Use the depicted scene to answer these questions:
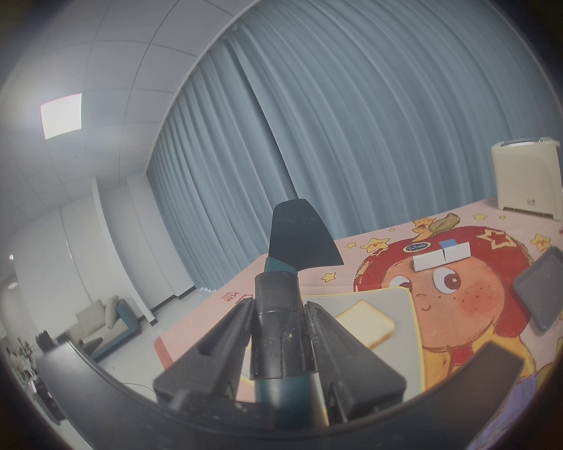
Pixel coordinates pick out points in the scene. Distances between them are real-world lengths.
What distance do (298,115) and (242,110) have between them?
0.506 metres

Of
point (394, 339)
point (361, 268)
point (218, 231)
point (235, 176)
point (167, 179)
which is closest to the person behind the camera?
point (394, 339)

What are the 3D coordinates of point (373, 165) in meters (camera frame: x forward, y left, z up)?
(0.776, -0.538, 0.351)

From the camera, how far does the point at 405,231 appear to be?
0.360 metres

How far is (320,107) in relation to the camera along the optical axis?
795 mm

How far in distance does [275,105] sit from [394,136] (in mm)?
796

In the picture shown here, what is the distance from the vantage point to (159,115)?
1.537m

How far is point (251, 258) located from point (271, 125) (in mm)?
1237

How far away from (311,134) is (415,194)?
0.736 m

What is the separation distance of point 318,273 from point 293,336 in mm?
343

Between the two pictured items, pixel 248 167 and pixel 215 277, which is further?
pixel 215 277

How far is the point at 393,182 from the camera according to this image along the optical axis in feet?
2.429

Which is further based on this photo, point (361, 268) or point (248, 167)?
point (248, 167)

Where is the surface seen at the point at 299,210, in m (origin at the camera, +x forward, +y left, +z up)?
(0.183, -0.022, 0.018)

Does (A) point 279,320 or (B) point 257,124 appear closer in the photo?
(A) point 279,320

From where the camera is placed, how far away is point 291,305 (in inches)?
2.93

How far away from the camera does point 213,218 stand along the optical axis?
1661mm

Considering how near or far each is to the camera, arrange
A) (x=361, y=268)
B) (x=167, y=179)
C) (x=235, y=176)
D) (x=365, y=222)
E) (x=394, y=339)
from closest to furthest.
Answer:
(x=394, y=339)
(x=361, y=268)
(x=365, y=222)
(x=235, y=176)
(x=167, y=179)

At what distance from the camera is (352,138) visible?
0.774m

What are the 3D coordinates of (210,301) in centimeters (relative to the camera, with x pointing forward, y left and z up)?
(45.7, 24.3, -26.3)

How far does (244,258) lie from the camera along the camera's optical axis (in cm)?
161.5

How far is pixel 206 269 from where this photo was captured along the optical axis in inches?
85.96

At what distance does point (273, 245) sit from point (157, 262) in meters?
3.470
